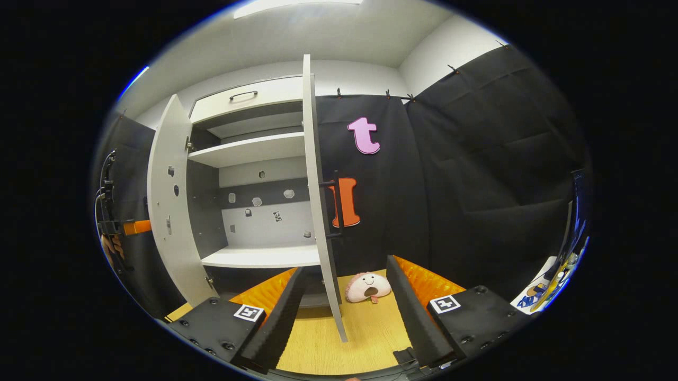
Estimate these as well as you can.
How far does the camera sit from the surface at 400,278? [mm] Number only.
102
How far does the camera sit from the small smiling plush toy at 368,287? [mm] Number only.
667
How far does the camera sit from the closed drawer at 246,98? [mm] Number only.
472
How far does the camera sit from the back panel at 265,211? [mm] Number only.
787
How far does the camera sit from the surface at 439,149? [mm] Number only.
907
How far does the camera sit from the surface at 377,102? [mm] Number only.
1063
